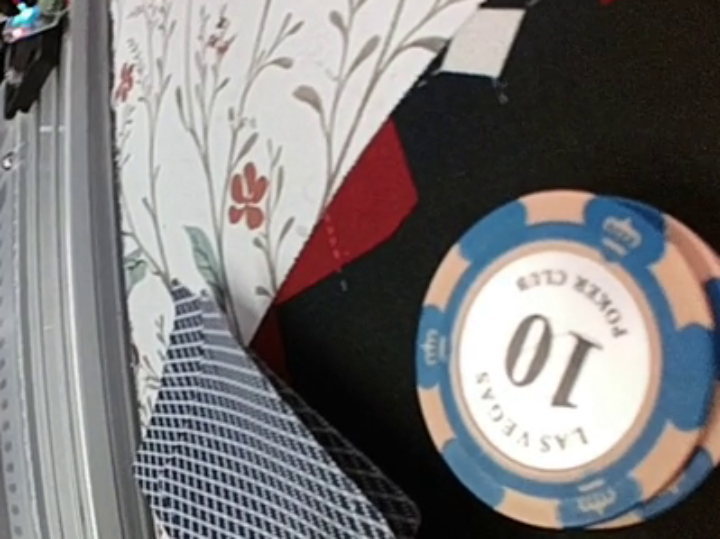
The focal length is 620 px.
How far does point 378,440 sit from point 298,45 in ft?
0.280

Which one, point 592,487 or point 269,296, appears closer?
point 592,487

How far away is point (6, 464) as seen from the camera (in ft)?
0.908

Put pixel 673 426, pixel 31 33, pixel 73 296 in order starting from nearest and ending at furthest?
1. pixel 673 426
2. pixel 73 296
3. pixel 31 33

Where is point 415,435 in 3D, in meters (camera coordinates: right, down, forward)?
(0.009, 0.027, 0.098)

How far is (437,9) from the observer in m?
0.104

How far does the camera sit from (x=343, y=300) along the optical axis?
11.3 centimetres

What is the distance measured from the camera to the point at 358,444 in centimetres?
10.6

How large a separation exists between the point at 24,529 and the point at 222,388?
0.691 ft

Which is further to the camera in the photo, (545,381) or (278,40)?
(278,40)

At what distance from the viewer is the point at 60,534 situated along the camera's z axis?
218 millimetres

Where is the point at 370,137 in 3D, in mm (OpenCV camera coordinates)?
(2, -24, 110)

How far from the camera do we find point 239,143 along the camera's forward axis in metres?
0.143

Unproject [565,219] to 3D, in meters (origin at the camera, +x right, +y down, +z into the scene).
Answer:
(0.024, -0.006, 0.070)

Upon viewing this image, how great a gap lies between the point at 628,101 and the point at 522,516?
0.184 feet

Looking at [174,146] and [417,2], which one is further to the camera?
[174,146]

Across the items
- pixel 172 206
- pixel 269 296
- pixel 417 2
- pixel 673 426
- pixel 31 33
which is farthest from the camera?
pixel 31 33

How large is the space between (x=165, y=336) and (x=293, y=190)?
63 mm

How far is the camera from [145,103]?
18.3 cm

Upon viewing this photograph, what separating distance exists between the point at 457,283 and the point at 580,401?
0.88 inches

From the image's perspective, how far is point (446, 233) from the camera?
0.098 meters

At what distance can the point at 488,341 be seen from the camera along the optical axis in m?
0.076

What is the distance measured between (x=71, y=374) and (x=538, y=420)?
0.631 feet
